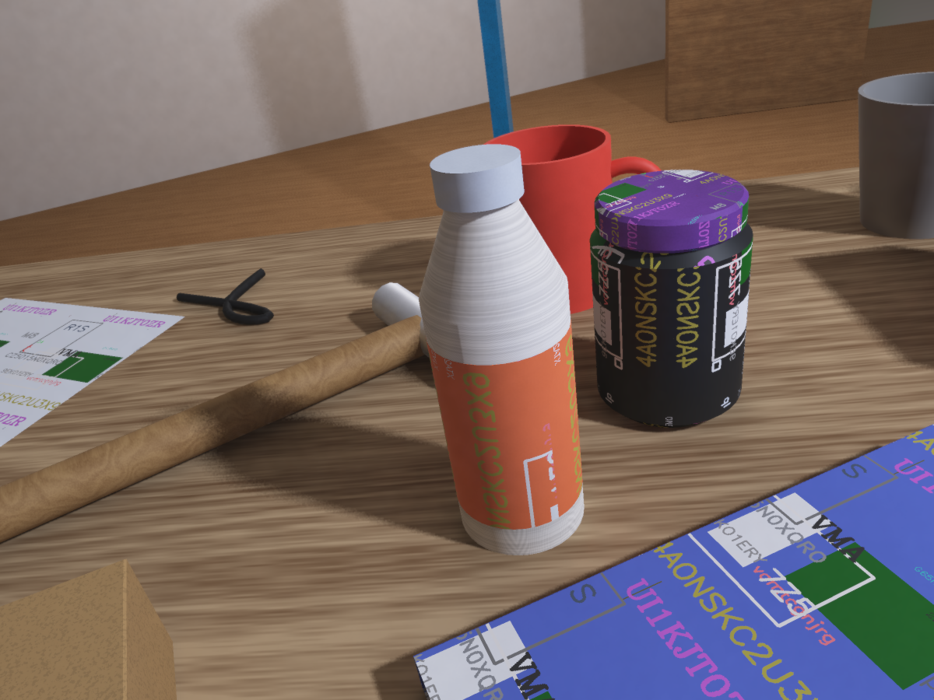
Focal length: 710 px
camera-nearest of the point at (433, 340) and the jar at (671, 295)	The point at (433, 340).
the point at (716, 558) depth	25 cm.
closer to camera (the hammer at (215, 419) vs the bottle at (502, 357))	The bottle.
